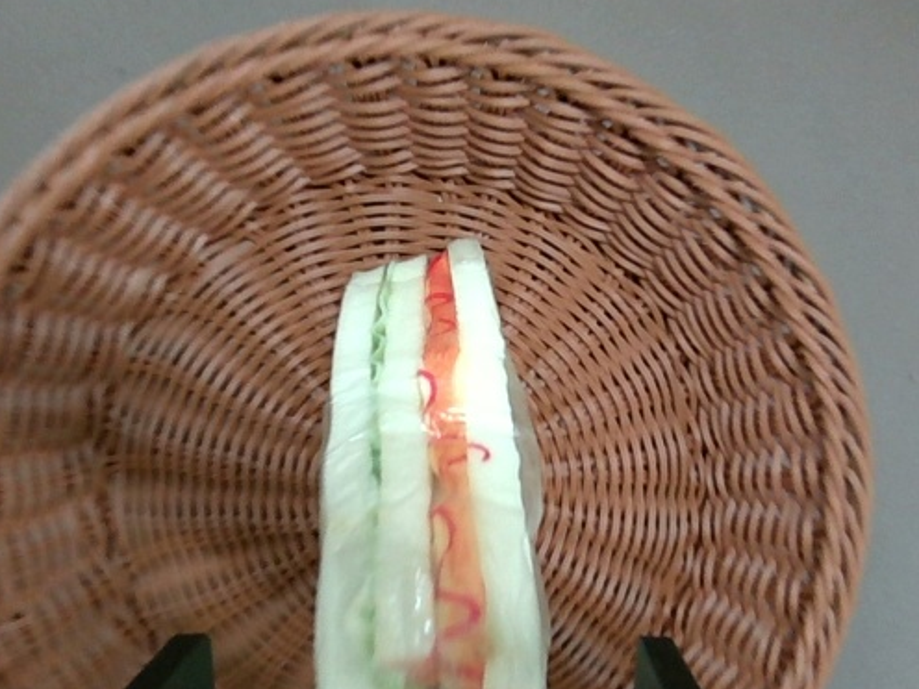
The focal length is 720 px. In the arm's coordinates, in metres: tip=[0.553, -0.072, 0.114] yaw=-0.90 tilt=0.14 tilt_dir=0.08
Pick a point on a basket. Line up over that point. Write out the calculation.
Basket: at (126, 382)
Going straight down, the gripper lands at: (429, 649)
Error right in the picture ≈ -0.105 m
Error up in the picture ≈ 0.061 m
Picture right, in the arm's axes = (cos(yaw), sin(yaw)) = (cos(-0.90), sin(-0.90)) = (0.622, -0.783)
Picture up, in the arm's axes = (-sin(yaw), cos(yaw)) = (0.783, 0.622)
Move = error right * picture right + error up * picture up = -0.105 * (0.622, -0.783) + 0.061 * (0.783, 0.622) = (-0.018, 0.120) m
Goal = tip + move = (0.553, -0.072) + (-0.018, 0.120) = (0.535, 0.048) m
Distance to move = sqrt((-0.018)^2 + 0.120^2) = 0.121 m
Lined up before moving (within 0.02 m)? 0.121 >= 0.02, so no
